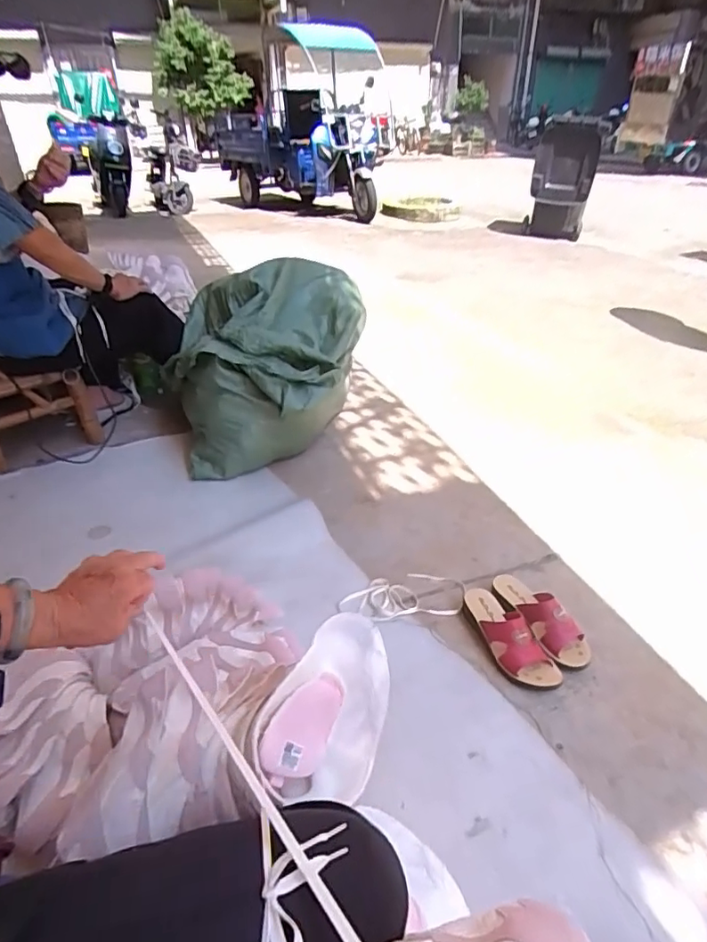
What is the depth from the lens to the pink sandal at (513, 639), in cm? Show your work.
Opposite edges: (472, 587), (543, 689)
True span across the view: about 22.8 cm
Span in pixels = sqrt((543 - 472)^2 + (689 - 587)^2) = 124 px
Focal length: about 530 px
Distance from the camera = focal length * true span / span in pixels = 530 * 22.8 / 124 = 97.5 cm
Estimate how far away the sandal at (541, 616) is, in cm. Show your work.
Opposite edges: (503, 574), (585, 668)
True span across the view: about 23.8 cm
Span in pixels = sqrt((585 - 503)^2 + (668 - 574)^2) = 125 px
Distance from the camera = focal length * true span / span in pixels = 530 * 23.8 / 125 = 100.9 cm
